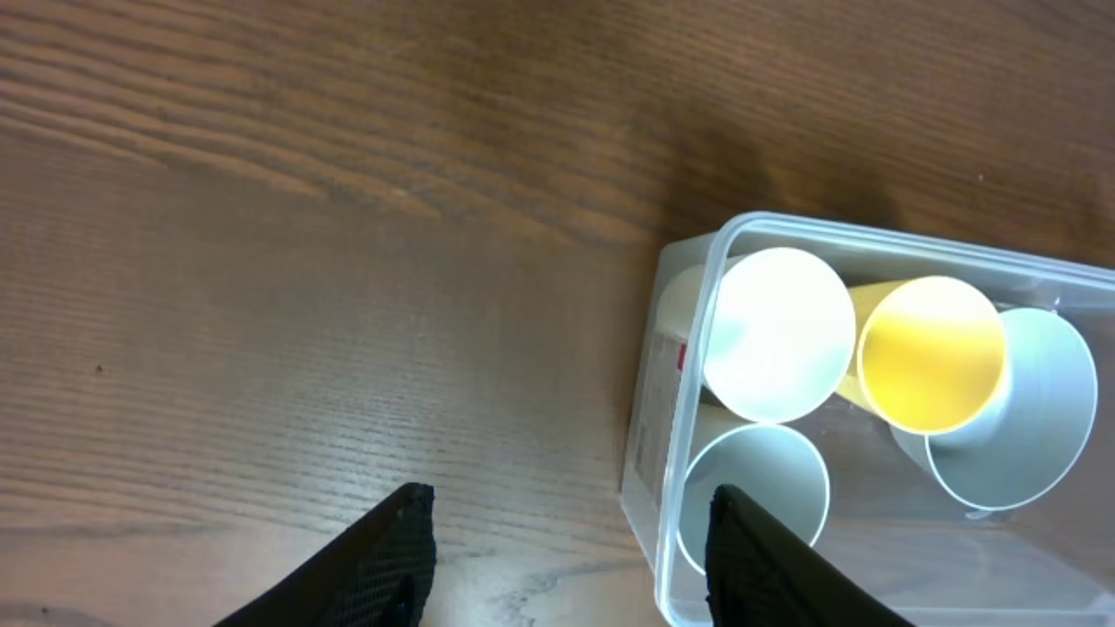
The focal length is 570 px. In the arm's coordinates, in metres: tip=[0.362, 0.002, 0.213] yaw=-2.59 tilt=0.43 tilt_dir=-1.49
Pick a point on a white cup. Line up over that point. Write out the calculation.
White cup: at (997, 462)
Spot straight below the gripper: (477, 343)
Gap right in the image ≈ 0.320 m
Gap up in the image ≈ -0.075 m
Image right, in the arm's axes = (cos(yaw), sin(yaw)) = (cos(-2.59), sin(-2.59)) = (-0.852, -0.524)
Image up, in the arm's axes = (-sin(yaw), cos(yaw)) = (0.524, -0.852)
Move = gap right × image right + gap up × image up = 0.320 × (-0.852, -0.524) + (-0.075) × (0.524, -0.852) = (-0.312, -0.104) m
New position = tip + move = (0.362, 0.002) + (-0.312, -0.104) = (0.050, -0.102) m
Length of the move = √((-0.312)² + (-0.104)²) = 0.329 m
Already lined up (within 0.02 m)? 0.329 ≥ 0.02, so no
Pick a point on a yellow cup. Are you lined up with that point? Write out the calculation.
Yellow cup: at (927, 373)
Spot straight below the gripper: (477, 343)
Gap right in the image ≈ 0.224 m
Gap up in the image ≈ -0.009 m
Image right, in the arm's axes = (cos(yaw), sin(yaw)) = (cos(-2.59), sin(-2.59)) = (-0.852, -0.524)
Image up, in the arm's axes = (-sin(yaw), cos(yaw)) = (0.524, -0.852)
Move = gap right × image right + gap up × image up = 0.224 × (-0.852, -0.524) + (-0.009) × (0.524, -0.852) = (-0.196, -0.110) m
New position = tip + move = (0.362, 0.002) + (-0.196, -0.110) = (0.166, -0.108) m
Length of the move = √((-0.196)² + (-0.110)²) = 0.225 m
Lined up (within 0.02 m)? 0.225 ≥ 0.02, so no
